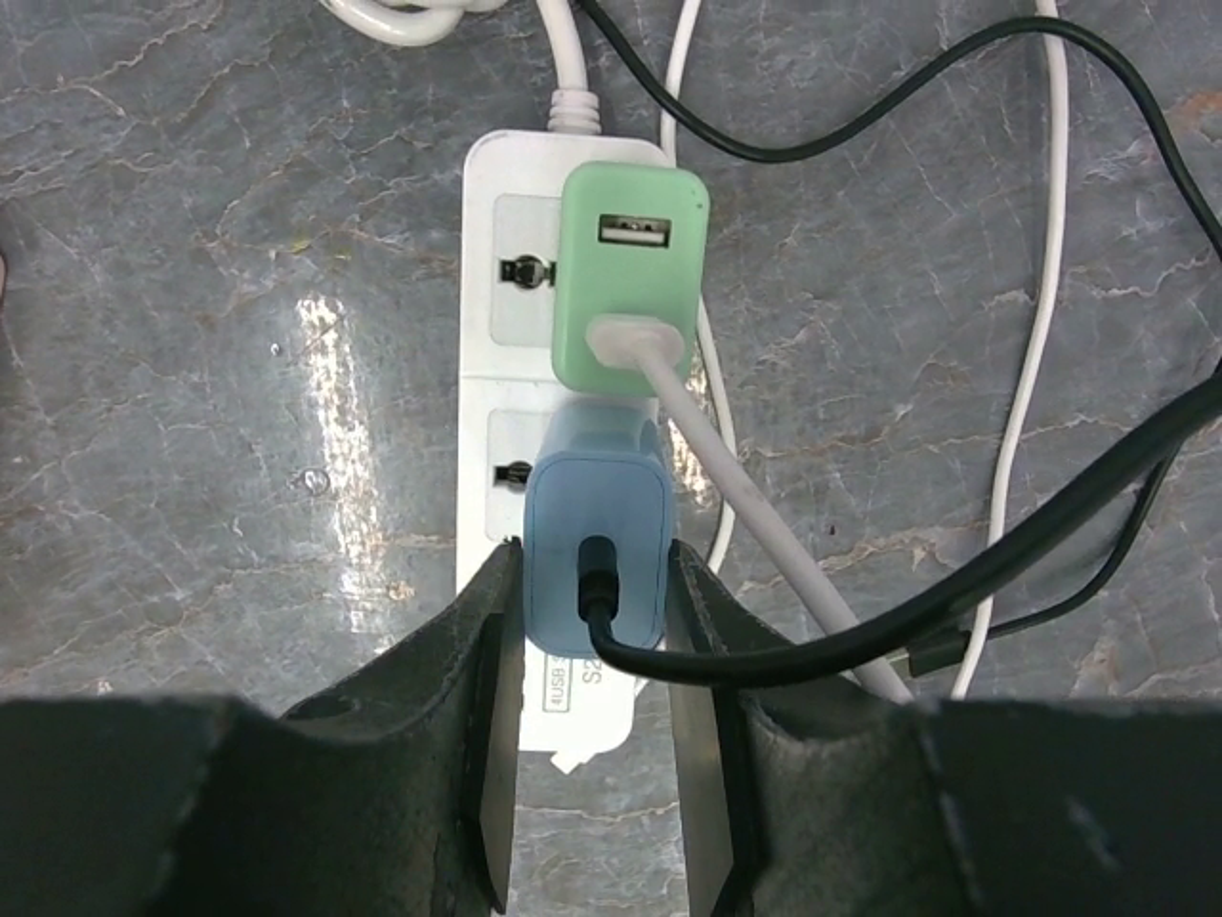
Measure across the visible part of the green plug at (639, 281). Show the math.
Real span ≈ 2.5 cm
Endpoints: (558, 274), (699, 287)
Span in the image = sqrt((699 - 558)^2 + (287 - 274)^2) = 142 px
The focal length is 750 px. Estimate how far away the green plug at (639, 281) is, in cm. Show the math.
Distance = focal length * real span / span in the image = 750 * 2.5 / 142 = 13.2 cm
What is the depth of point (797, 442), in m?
0.217
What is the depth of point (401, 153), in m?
0.194
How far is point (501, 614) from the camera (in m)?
0.106
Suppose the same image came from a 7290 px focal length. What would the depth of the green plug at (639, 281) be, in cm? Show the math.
Distance = focal length * real span / span in the image = 7290 * 2.5 / 142 = 128.3 cm
